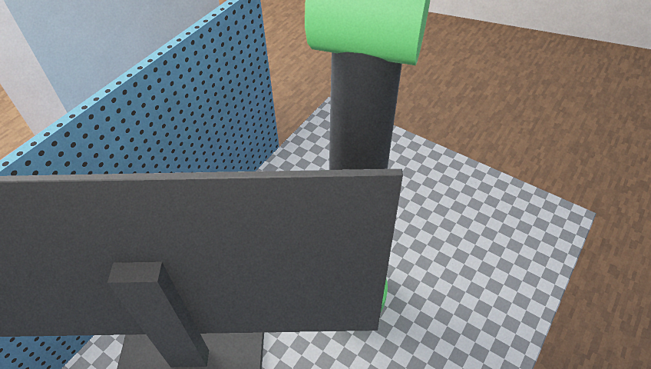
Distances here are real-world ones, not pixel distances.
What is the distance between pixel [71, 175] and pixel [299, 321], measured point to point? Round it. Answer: 37 centimetres.
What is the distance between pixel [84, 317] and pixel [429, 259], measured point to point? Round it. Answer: 55 centimetres.
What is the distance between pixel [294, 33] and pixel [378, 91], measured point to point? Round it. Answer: 248 centimetres.
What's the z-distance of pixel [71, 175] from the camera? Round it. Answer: 46 centimetres.
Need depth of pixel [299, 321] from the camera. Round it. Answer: 70 centimetres.
